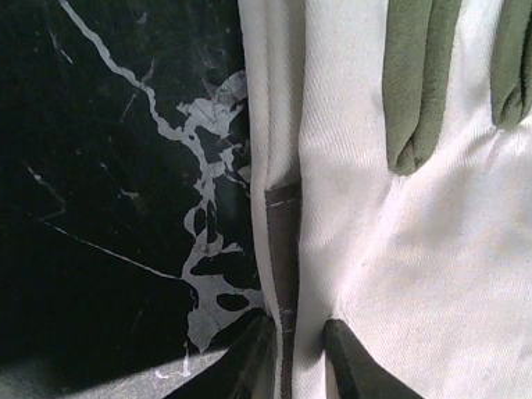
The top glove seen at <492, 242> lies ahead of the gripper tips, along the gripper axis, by 0.9 inches.
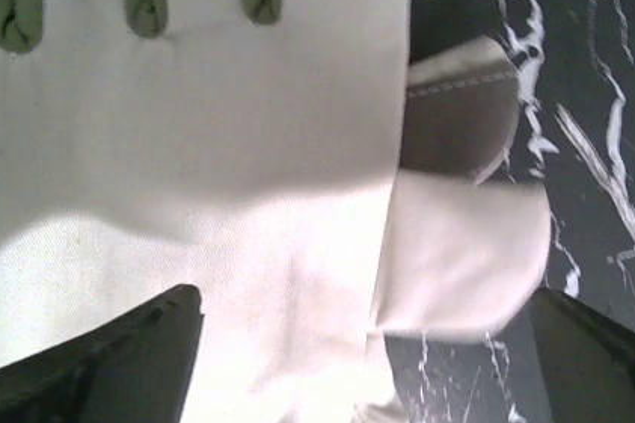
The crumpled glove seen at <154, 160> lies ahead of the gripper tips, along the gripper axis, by 1.5 inches.
